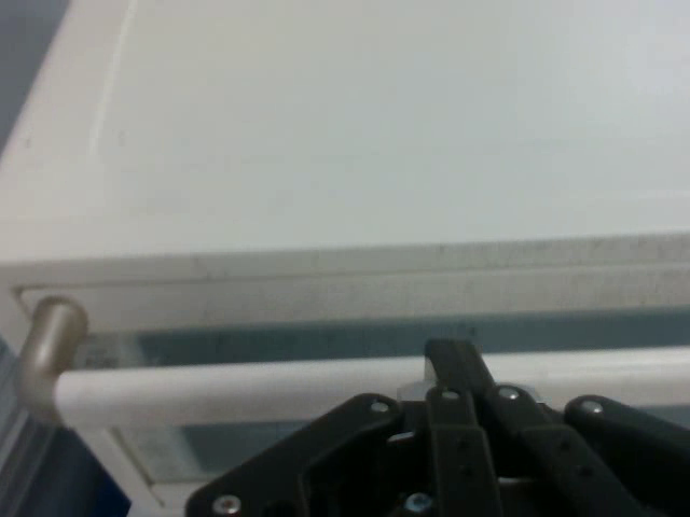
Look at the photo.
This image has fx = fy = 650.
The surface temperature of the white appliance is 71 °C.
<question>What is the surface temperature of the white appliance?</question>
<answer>The white appliance's surface temperature is 71 °C.</answer>
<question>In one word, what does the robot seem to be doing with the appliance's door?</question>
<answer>Opening</answer>
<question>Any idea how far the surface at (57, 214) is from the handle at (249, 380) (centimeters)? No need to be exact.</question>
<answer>11</answer>
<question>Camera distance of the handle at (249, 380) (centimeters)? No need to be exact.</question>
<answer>24</answer>
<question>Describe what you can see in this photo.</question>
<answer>A white, box-like appliance fills most of the view, with a glass panel along its front. A long white bar with a metallic bracket at its left end runs across the front. Black gripper fingers reach in from the bottom of the frame and meet the bar.</answer>
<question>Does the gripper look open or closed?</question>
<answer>The gripper looks closed, or nearly so.</answer>
